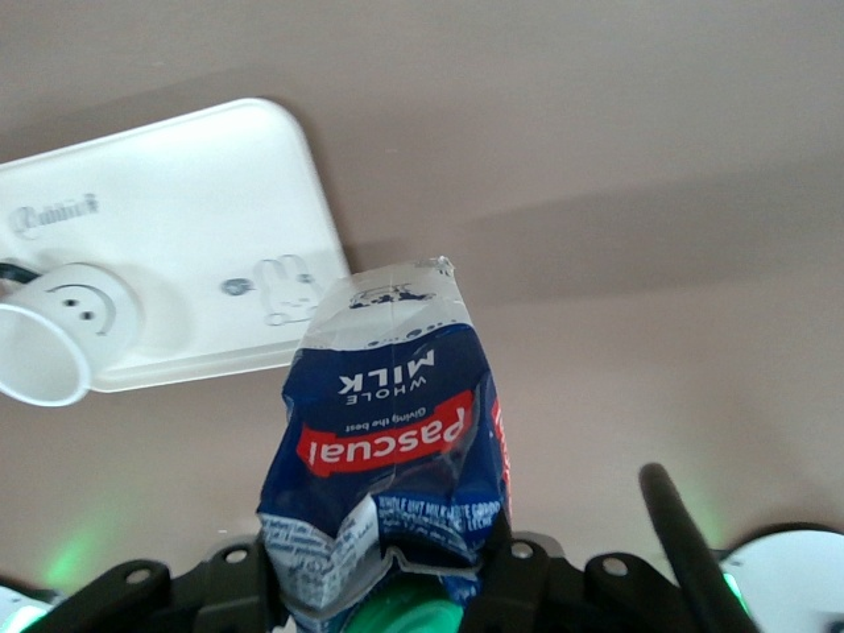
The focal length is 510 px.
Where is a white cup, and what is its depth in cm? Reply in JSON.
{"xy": [71, 322], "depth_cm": 38.5}
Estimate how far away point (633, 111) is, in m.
0.347
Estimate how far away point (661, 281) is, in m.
0.407
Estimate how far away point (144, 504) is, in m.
0.606
